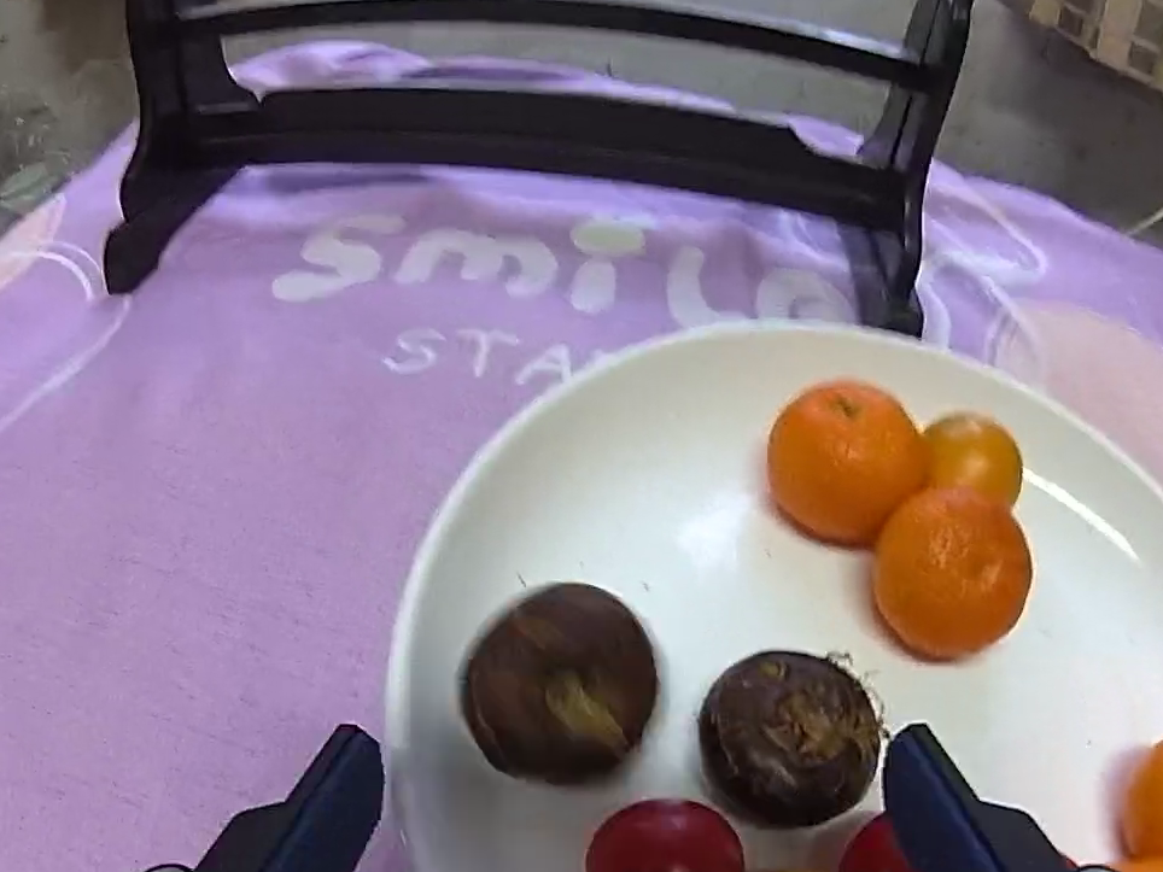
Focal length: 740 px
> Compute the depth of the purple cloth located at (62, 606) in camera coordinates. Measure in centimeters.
16.9 cm
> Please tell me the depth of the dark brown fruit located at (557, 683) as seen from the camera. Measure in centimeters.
14.0 cm
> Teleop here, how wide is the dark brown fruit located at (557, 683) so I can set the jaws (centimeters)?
4.2 cm
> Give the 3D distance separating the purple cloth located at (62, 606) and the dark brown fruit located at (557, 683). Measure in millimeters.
154 mm
